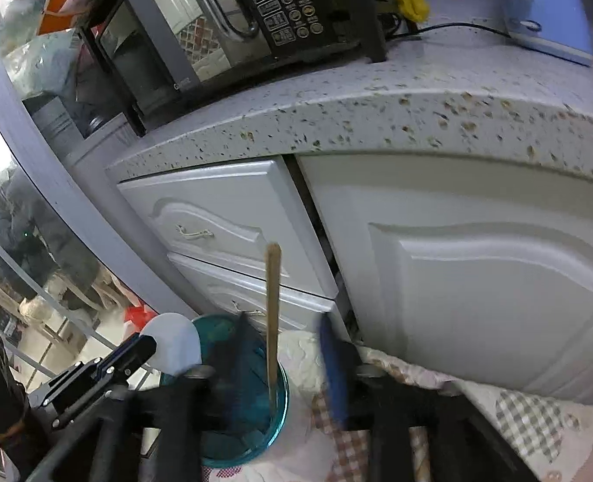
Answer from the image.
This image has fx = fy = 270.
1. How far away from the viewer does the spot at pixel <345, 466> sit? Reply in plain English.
I'd say 195 millimeters.
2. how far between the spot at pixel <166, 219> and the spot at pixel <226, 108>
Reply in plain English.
Close to 277 millimeters.
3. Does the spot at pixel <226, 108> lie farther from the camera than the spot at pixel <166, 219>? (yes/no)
No
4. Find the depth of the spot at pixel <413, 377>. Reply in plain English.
Its depth is about 239 millimeters.
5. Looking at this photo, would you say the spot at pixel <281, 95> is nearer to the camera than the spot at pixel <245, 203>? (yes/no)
Yes
